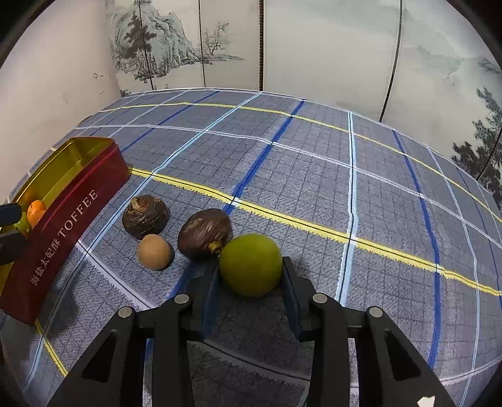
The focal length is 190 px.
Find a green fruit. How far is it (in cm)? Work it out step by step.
Location: (251, 259)
Endpoints: (219, 265), (282, 265)
Apparent size = 282 - 219 = 63 px
Real size ≈ 3.4 cm
Distance = focal length × real size / apparent size = 190 × 3.4 / 63 = 10.3 cm
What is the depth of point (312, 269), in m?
0.125
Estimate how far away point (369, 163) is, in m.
0.209
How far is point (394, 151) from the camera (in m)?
0.236
